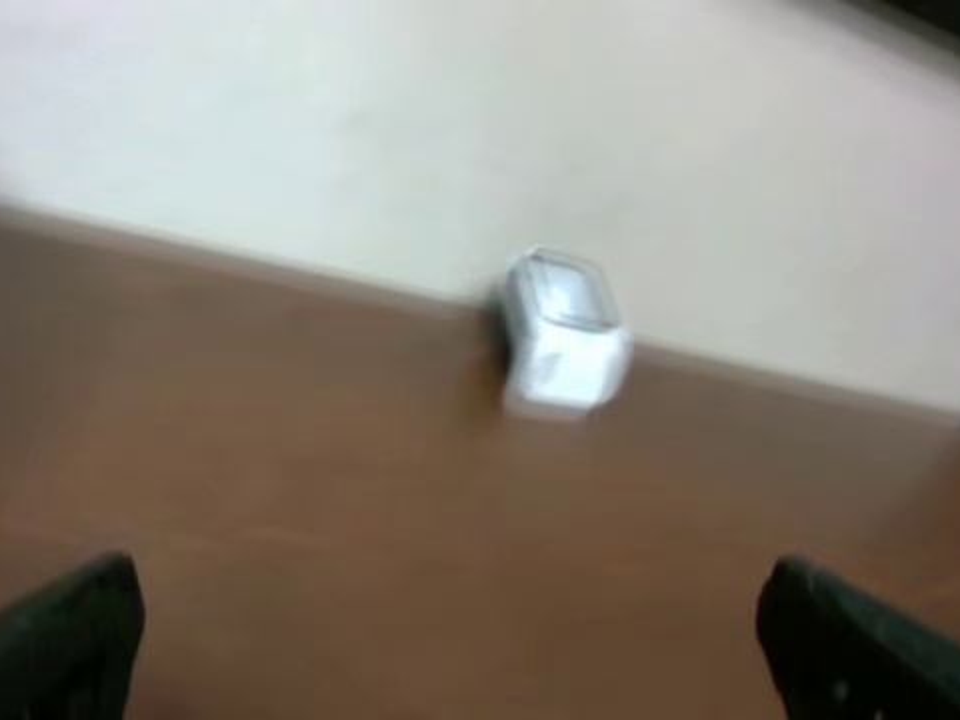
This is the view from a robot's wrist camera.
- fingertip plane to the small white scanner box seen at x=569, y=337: 40.6cm
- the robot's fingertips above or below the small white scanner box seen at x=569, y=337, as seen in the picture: below
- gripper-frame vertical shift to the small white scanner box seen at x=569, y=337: down: 14.0cm
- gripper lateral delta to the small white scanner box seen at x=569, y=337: right: 9.7cm
